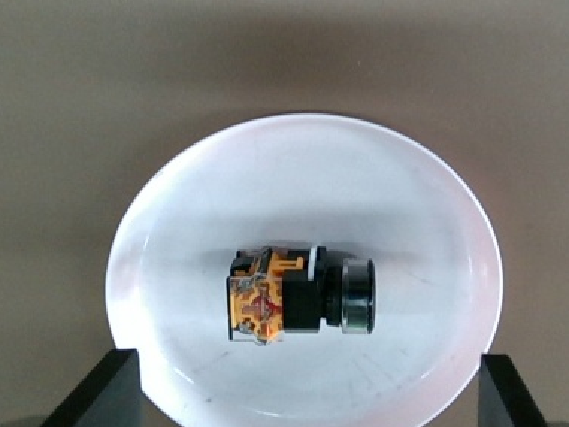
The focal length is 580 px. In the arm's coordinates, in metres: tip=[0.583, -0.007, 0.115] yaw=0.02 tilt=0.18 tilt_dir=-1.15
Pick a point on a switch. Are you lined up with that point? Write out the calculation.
Switch: pixel (296, 293)
Where the gripper would land: (311, 215)
Error right in the picture ≈ -0.007 m
Error up in the picture ≈ -0.025 m
Picture right, in the arm's axes = (cos(yaw), sin(yaw)) = (cos(0.02), sin(0.02)) = (1.000, 0.020)
Picture up, in the arm's axes = (-sin(yaw), cos(yaw)) = (-0.020, 1.000)
Move = error right · picture right + error up · picture up = -0.007 · (1.000, 0.020) + (-0.025) · (-0.020, 1.000) = (-0.007, -0.025) m
Goal = tip + move = (0.583, -0.007) + (-0.007, -0.025) = (0.576, -0.032) m
Distance to move = √((-0.007)² + (-0.025)²) = 0.026 m
Lined up (within 0.02 m)? 0.026 ≥ 0.02, so no
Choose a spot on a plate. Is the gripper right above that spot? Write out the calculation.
Plate: pixel (439, 232)
Where the gripper would land: (311, 215)
Error right in the picture ≈ 0.062 m
Error up in the picture ≈ -0.009 m
Picture right, in the arm's axes = (cos(yaw), sin(yaw)) = (cos(0.02), sin(0.02)) = (1.000, 0.020)
Picture up, in the arm's axes = (-sin(yaw), cos(yaw)) = (-0.020, 1.000)
Move = error right · picture right + error up · picture up = 0.062 · (1.000, 0.020) + (-0.009) · (-0.020, 1.000) = (0.062, -0.008) m
Goal = tip + move = (0.583, -0.007) + (0.062, -0.008) = (0.645, -0.015) m
Distance to move = √(0.062² + (-0.008)²) = 0.063 m
Lined up (within 0.02 m)? 0.063 ≥ 0.02, so no
